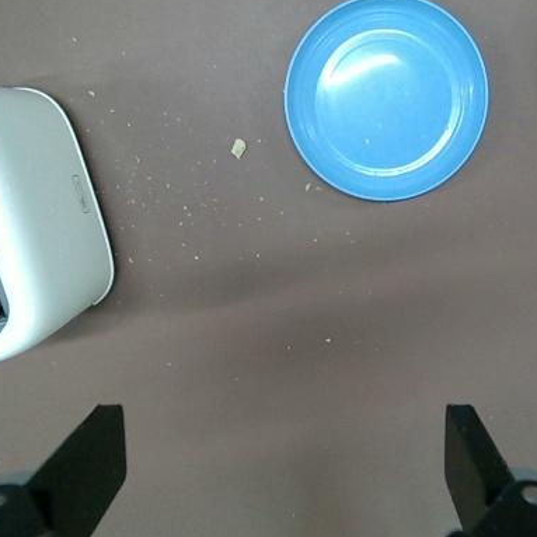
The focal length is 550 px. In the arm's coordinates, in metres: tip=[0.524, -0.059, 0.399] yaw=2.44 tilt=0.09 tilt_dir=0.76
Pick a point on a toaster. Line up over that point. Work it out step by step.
Toaster: at (23, 219)
Going straight down, the gripper lands at: (315, 200)
Offset right in the picture ≈ -0.223 m
Offset up in the picture ≈ 0.013 m (measured in the arm's xy plane; from this camera angle, the point appears below the landing spot)
Picture right, in the arm's axes = (cos(yaw), sin(yaw)) = (cos(2.44), sin(2.44)) = (-0.764, 0.645)
Picture up, in the arm's axes = (-sin(yaw), cos(yaw)) = (-0.645, -0.764)
Move = offset right × picture right + offset up × picture up = -0.223 × (-0.764, 0.645) + 0.013 × (-0.645, -0.764) = (0.162, -0.154) m
New position = tip + move = (0.524, -0.059) + (0.162, -0.154) = (0.686, -0.213) m
Distance to move = √(0.162² + (-0.154)²) = 0.224 m
Lined up before the move (within 0.02 m)? 0.224 ≥ 0.02, so no
